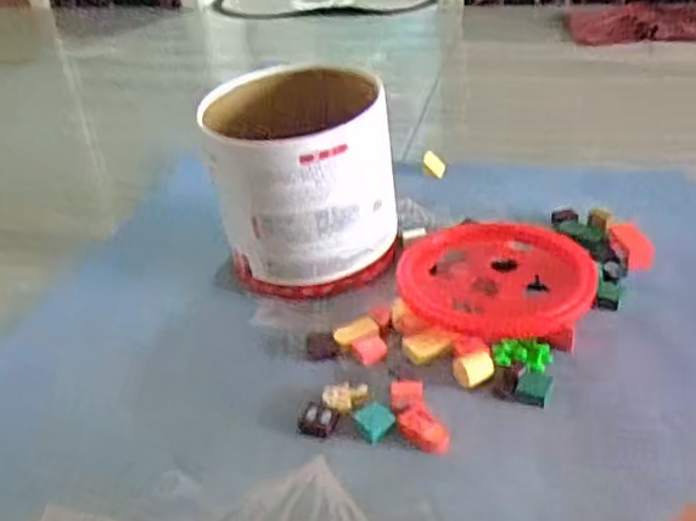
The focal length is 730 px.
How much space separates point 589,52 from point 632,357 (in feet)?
3.09

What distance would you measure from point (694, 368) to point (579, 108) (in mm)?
840

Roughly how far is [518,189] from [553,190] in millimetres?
50

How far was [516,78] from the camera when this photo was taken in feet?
4.88

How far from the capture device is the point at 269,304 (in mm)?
879

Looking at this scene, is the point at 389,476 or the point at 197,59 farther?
the point at 197,59

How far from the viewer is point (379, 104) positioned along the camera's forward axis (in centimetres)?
82.3

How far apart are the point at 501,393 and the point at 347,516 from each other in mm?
203

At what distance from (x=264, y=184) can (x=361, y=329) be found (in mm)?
187

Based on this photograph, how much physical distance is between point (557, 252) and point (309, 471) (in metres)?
0.41

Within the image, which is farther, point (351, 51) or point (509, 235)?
point (351, 51)

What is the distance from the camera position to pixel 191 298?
914 mm

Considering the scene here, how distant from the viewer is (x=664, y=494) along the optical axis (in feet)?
1.97

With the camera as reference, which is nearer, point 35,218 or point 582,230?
point 582,230

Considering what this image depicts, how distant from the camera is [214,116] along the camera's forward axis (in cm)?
83.8

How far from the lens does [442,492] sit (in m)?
0.63

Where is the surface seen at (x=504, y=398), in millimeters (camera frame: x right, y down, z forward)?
(153, 135, 716)

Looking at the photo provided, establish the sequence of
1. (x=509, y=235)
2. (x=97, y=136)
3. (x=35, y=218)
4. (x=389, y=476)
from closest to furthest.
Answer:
(x=389, y=476), (x=509, y=235), (x=35, y=218), (x=97, y=136)

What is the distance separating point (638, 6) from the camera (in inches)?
67.25

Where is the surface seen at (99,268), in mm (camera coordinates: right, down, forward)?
(-338, 11, 997)

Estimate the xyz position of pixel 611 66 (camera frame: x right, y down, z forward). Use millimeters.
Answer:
(524, -386, 1459)

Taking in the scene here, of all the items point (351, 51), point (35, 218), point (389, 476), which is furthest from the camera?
point (351, 51)

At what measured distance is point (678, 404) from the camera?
701 mm
